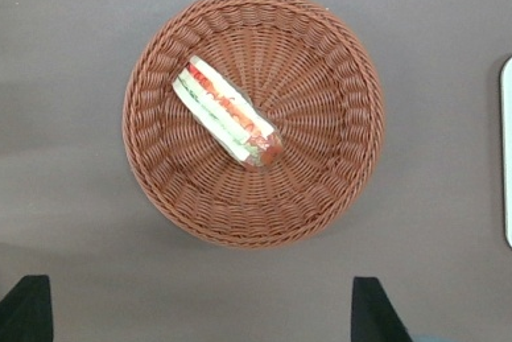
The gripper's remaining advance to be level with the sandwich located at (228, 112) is 36.6 cm.
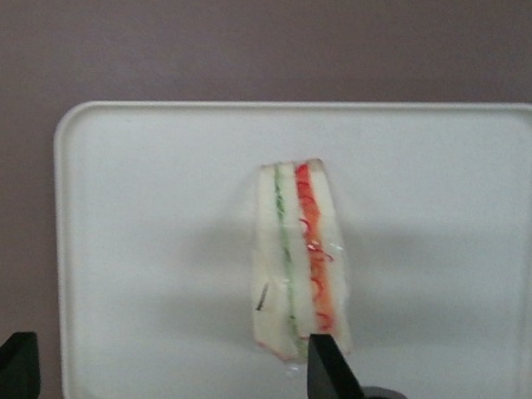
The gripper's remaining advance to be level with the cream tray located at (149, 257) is 20.0 cm.
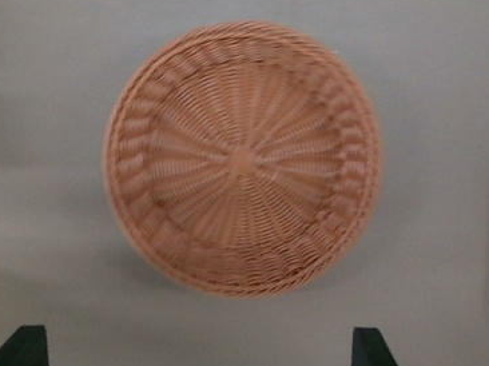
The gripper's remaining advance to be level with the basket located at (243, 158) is 43.0 cm.
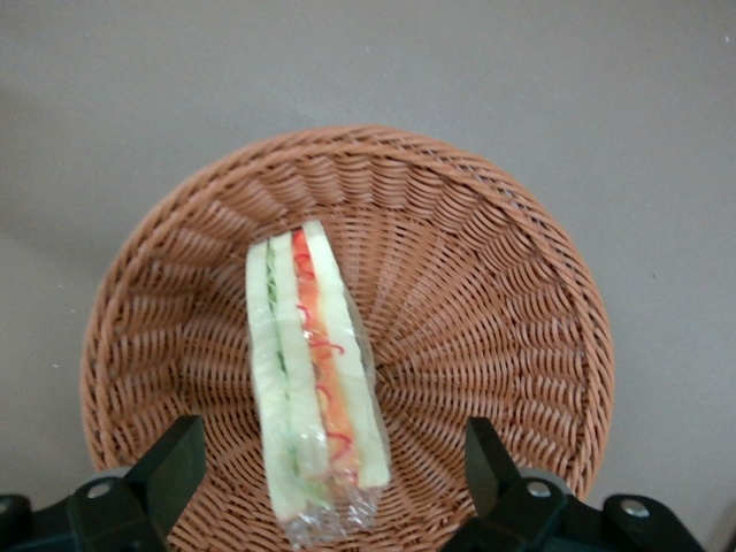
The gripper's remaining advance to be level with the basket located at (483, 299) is 12.5 cm.
